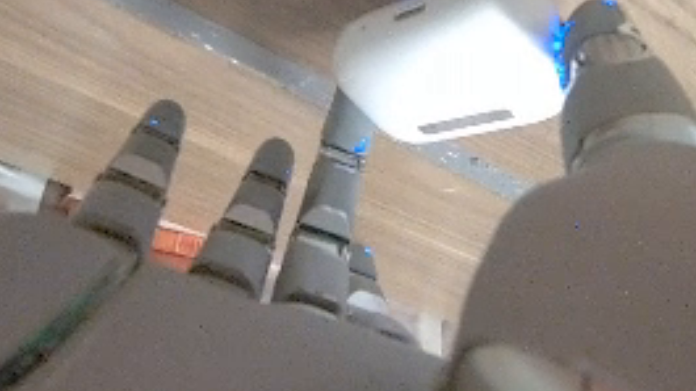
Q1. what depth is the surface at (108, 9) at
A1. Around 21.3 centimeters

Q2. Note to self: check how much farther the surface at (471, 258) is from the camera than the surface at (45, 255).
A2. Around 30.7 centimeters

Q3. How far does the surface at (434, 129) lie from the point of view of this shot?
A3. Around 15.4 centimeters

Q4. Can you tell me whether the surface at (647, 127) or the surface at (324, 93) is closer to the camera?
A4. The surface at (647, 127)

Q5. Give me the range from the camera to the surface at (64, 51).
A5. Around 24.8 centimeters

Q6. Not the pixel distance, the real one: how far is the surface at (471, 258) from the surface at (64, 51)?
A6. Around 25.7 centimeters

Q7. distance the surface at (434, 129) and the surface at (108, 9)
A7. Around 13.4 centimeters

